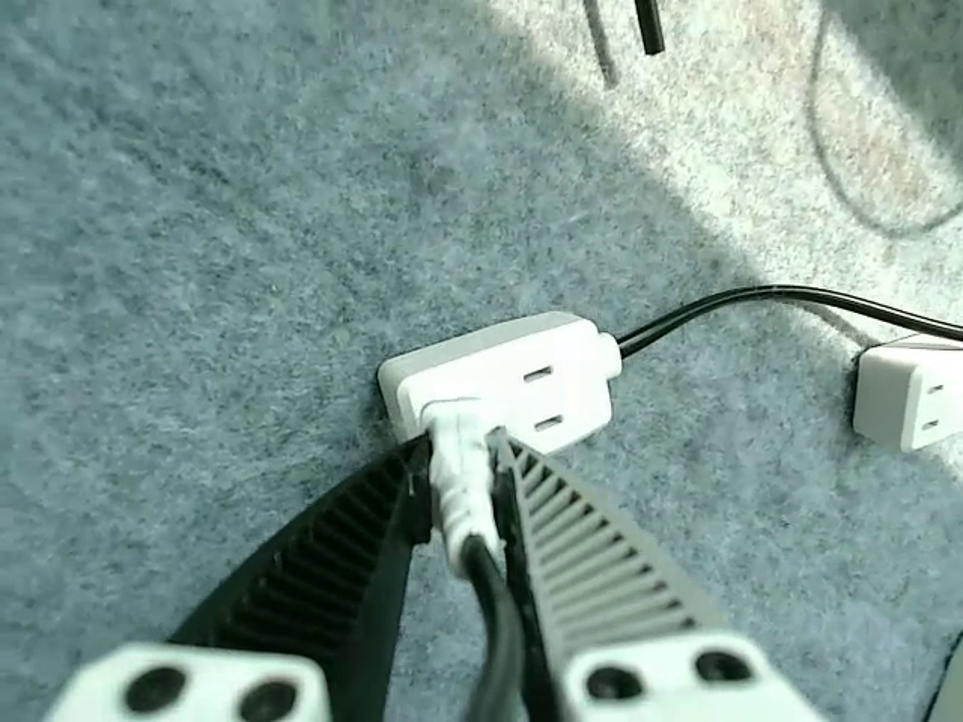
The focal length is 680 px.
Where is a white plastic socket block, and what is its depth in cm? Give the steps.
Location: (908, 409)
Opposite edges: (908, 337), (908, 450)
Span in the image = 450 - 337 = 113 px
True span ~ 3.6 cm
Depth = focal length * true span / span in the image = 680 * 3.6 / 113 = 21.7 cm
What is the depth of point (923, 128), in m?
0.206
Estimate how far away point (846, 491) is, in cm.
22.7
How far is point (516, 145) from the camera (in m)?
0.156
